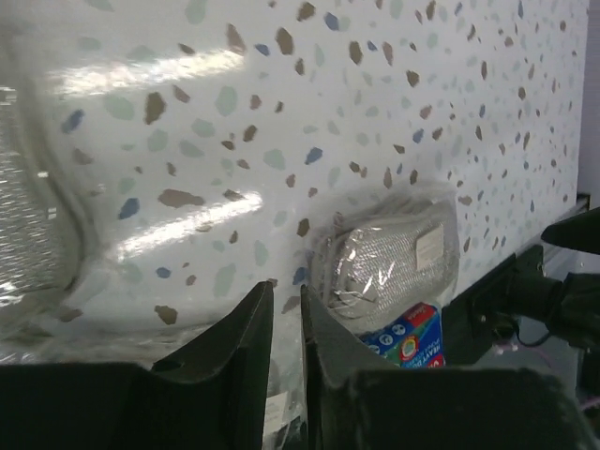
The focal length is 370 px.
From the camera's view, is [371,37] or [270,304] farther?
[371,37]

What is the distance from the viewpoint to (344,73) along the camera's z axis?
0.308 metres

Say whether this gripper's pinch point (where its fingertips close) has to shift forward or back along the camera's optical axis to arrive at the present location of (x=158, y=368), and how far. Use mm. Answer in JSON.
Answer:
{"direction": "back", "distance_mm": 81}

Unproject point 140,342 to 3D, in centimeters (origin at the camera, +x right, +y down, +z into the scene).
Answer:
(-10.9, 7.5, 23.8)

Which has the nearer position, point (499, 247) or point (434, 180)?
point (434, 180)

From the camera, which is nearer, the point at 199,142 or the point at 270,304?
the point at 270,304

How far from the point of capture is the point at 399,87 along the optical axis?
1.145ft

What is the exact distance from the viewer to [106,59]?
0.684ft

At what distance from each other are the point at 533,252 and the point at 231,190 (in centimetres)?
51.9

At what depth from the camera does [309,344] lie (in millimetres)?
85

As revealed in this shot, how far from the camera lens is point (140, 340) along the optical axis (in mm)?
242

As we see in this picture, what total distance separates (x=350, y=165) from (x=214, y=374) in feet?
0.941

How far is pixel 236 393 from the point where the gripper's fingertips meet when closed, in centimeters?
8.4

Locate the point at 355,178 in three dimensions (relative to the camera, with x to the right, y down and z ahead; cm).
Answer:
(4.6, -4.5, 33.7)

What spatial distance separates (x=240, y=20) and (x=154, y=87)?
7.8 cm

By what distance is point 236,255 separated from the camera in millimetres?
280

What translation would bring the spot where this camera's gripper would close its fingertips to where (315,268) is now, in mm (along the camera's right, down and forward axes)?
(16, 9, 157)

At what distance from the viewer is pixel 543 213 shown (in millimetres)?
587

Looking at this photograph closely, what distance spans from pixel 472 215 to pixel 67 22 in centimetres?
44.6

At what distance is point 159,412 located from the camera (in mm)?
39

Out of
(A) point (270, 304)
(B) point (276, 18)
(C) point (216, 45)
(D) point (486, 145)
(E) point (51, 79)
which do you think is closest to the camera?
(A) point (270, 304)

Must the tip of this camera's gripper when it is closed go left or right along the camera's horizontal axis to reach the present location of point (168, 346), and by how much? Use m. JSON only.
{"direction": "left", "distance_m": 0.076}

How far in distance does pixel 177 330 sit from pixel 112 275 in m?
0.062

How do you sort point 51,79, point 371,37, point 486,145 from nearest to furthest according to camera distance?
point 51,79 < point 371,37 < point 486,145

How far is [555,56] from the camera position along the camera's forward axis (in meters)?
0.517

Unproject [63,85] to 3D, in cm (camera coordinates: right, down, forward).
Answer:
(-13.4, -7.8, 19.9)

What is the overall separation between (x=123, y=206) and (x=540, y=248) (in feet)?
2.001
